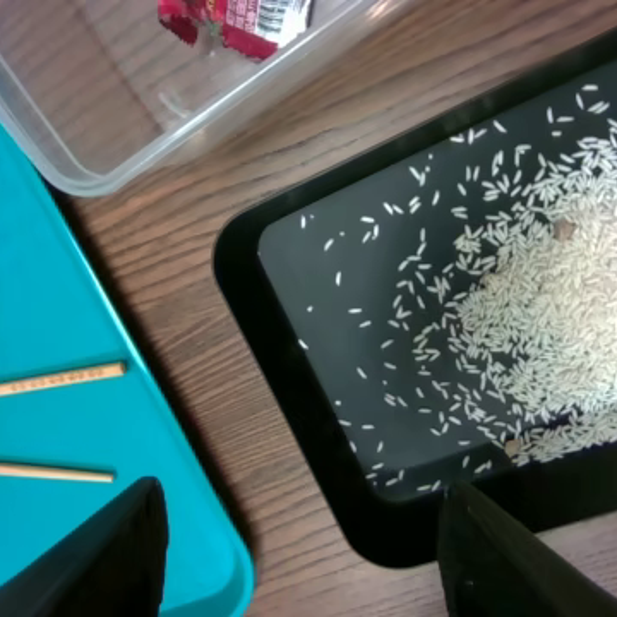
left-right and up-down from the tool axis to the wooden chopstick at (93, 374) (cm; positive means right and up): [-11.9, -9.6]
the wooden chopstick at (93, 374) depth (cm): 31.7
